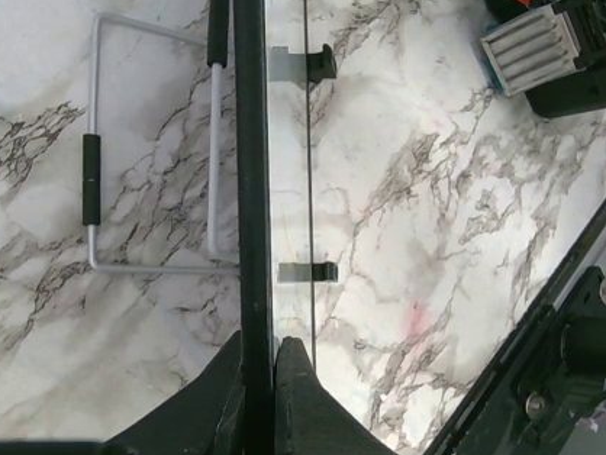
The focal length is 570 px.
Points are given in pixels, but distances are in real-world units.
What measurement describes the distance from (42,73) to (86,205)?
78 mm

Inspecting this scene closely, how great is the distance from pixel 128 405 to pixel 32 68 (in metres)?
0.204

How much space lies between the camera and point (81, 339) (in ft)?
1.064

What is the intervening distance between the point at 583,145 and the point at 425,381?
0.356 metres

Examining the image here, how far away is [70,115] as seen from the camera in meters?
0.333

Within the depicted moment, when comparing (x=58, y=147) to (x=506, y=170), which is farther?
(x=506, y=170)

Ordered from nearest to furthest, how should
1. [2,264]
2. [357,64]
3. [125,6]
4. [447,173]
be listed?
[2,264], [125,6], [357,64], [447,173]

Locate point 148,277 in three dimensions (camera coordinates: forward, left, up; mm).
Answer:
(352, 97, -31)

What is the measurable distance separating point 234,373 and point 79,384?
0.822ft

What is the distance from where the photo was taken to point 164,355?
0.353m

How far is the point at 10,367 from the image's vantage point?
30.1cm

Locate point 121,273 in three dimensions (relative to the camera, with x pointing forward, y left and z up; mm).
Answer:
(342, 111, -28)

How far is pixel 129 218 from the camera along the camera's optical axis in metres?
0.348

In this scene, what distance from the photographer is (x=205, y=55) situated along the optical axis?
15.28 inches

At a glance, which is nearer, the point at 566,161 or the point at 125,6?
the point at 125,6

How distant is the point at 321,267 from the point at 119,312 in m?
0.149

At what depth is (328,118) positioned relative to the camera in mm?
445

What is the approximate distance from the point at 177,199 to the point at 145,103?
0.204ft

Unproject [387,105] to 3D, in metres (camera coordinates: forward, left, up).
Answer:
(0.485, -0.070, 0.101)

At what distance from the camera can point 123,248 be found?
34.4 cm

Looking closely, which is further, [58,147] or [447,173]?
[447,173]

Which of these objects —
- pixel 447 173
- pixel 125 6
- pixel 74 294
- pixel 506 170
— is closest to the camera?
pixel 74 294

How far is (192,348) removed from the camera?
36.4 cm
